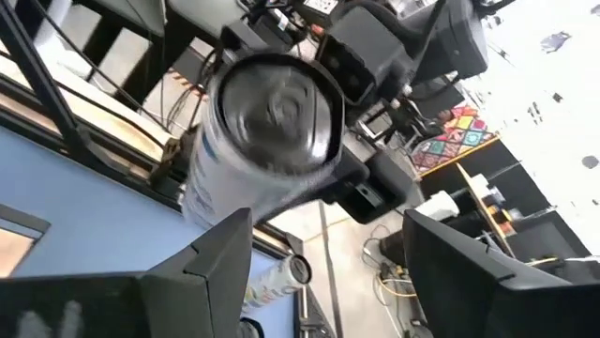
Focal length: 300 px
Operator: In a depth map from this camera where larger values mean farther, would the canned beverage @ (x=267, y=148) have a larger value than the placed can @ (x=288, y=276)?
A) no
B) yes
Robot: A) no
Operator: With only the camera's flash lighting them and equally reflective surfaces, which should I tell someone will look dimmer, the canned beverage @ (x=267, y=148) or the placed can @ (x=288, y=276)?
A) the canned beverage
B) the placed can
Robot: B) the placed can
